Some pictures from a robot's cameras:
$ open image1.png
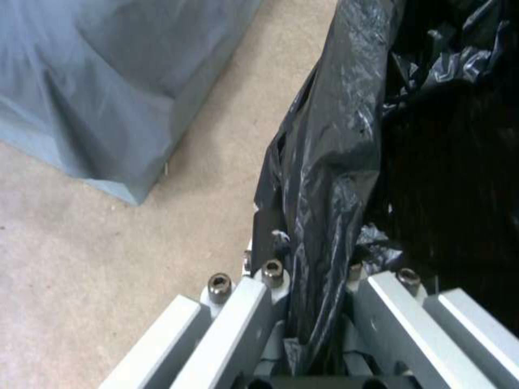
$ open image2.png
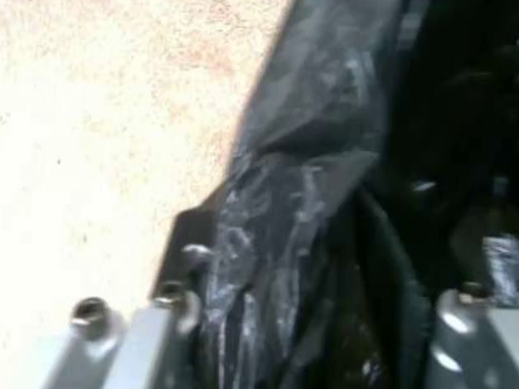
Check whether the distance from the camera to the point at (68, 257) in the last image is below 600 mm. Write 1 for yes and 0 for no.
1
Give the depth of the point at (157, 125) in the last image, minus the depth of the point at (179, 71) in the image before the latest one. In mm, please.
-80 mm
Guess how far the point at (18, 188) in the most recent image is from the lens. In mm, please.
Approx. 375 mm
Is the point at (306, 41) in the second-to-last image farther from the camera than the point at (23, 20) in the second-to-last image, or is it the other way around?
The point at (306, 41) in the second-to-last image
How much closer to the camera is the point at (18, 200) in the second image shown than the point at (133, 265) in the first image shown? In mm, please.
113 mm
